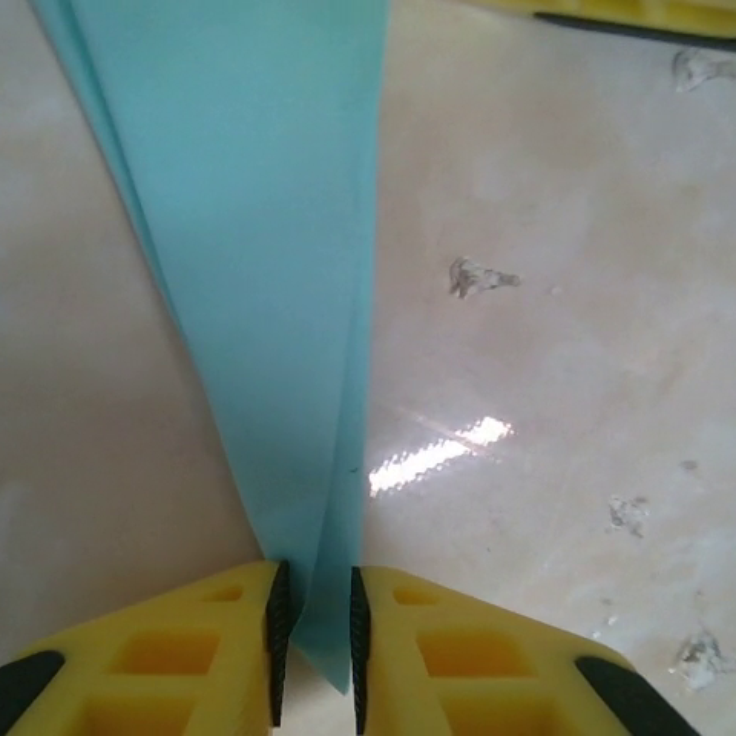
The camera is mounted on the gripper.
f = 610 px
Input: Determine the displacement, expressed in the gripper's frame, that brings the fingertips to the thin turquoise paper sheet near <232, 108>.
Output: Using the gripper's own axes, the move from the fingertips to the thin turquoise paper sheet near <232, 108> is 12 mm to the left, 68 mm up and 20 mm forward.
